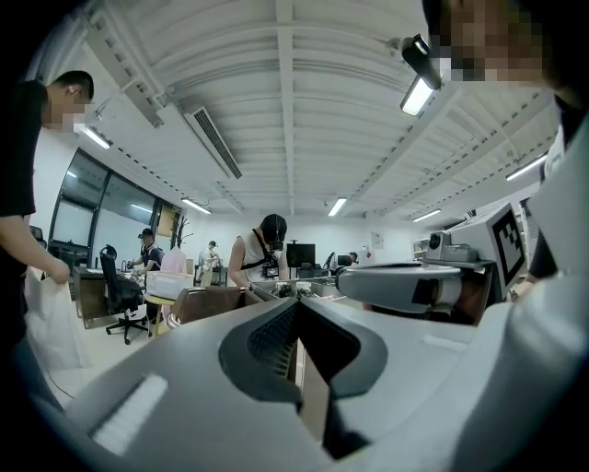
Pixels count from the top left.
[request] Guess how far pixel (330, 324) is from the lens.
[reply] 7.3 centimetres
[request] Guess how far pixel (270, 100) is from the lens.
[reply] 143.8 centimetres
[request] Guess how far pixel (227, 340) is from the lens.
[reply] 5.1 centimetres
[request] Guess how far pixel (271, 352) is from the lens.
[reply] 7.1 centimetres
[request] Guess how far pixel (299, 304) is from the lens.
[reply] 10.0 centimetres
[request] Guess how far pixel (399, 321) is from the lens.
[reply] 5.8 centimetres
